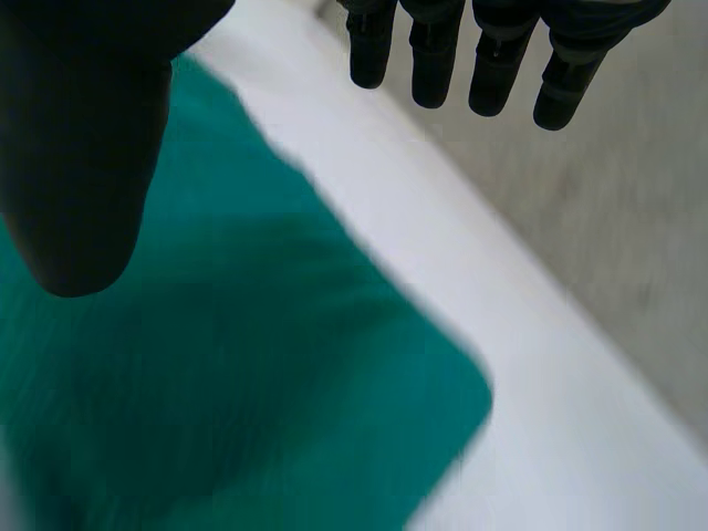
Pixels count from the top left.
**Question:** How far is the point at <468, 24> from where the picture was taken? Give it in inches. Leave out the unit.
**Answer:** 27.4

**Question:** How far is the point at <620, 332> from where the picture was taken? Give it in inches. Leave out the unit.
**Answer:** 23.0

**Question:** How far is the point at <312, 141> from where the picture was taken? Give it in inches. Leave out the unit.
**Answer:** 15.8

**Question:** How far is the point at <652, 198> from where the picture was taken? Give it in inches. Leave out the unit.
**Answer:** 21.9

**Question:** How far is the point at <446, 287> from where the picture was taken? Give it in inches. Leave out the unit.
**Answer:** 14.5

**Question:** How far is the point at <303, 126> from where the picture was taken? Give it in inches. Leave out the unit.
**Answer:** 16.3

